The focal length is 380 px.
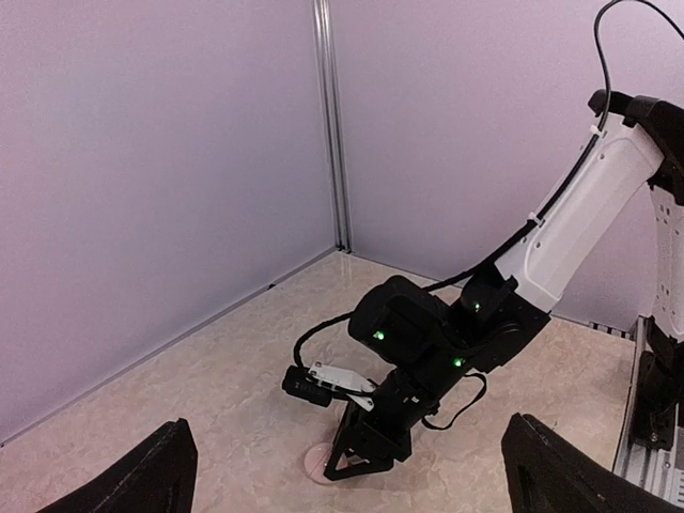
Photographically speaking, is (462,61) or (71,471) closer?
(71,471)

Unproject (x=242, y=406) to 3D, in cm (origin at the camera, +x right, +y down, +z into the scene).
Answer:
(-14.6, 21.6, 50.6)

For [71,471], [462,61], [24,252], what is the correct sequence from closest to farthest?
[71,471], [24,252], [462,61]

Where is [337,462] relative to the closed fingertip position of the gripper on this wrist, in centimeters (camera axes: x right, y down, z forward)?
(-0.8, 17.3, 27.7)

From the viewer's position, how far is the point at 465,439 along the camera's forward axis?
1.378 feet

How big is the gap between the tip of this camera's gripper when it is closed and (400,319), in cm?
23.1

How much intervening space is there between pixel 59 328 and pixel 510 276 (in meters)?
0.649

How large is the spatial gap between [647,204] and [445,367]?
499 millimetres

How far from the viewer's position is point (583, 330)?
569 millimetres

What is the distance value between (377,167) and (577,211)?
623 mm

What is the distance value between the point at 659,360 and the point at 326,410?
18.31 inches

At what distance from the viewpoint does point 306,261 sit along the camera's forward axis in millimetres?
934

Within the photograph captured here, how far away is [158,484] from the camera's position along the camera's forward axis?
76 mm

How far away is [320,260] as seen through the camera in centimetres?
93.9

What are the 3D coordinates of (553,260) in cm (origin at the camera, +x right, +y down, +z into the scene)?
(17.1, 0.2, 27.6)

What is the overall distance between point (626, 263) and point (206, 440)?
2.460 feet

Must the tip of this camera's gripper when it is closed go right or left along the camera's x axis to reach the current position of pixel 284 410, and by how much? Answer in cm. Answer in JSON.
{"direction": "left", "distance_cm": 8.3}

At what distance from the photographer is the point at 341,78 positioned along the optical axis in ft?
2.669

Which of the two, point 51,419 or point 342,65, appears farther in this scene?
point 342,65

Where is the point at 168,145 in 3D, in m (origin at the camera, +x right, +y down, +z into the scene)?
(-0.303, -0.193, 0.588)

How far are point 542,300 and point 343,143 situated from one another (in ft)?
2.286

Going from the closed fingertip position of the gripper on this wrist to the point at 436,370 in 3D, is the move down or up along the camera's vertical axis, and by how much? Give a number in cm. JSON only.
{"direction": "down", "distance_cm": 5.3}

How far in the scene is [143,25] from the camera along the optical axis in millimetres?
482

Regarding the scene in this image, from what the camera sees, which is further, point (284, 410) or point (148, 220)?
point (148, 220)

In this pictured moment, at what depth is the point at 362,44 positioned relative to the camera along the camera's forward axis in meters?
0.739

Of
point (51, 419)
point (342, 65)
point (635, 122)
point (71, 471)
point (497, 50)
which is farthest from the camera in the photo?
point (342, 65)

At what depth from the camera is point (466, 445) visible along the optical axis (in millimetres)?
413
